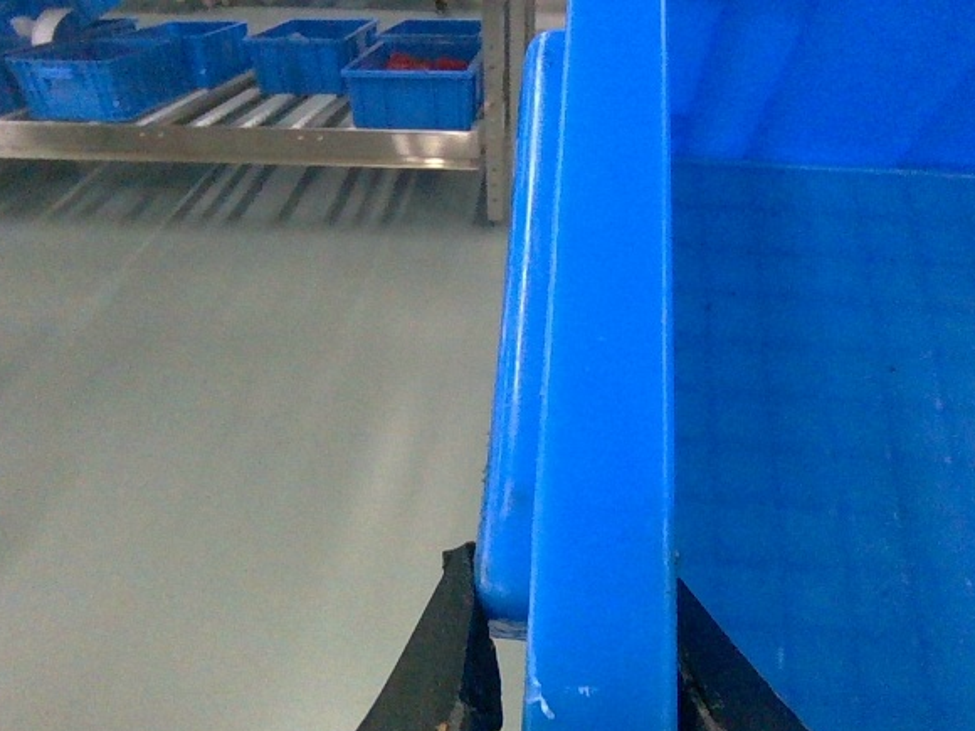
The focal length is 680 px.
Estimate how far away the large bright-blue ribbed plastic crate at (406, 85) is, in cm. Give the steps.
True size ≈ 30.8 cm
Endpoints: (348, 85), (481, 85)
Size in the image = 481 - 348 = 133 px
Distance = focal length * true size / size in the image = 680 * 30.8 / 133 = 157.5 cm
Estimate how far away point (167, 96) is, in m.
1.86
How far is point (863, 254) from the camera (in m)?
0.27
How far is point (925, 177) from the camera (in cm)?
28.3
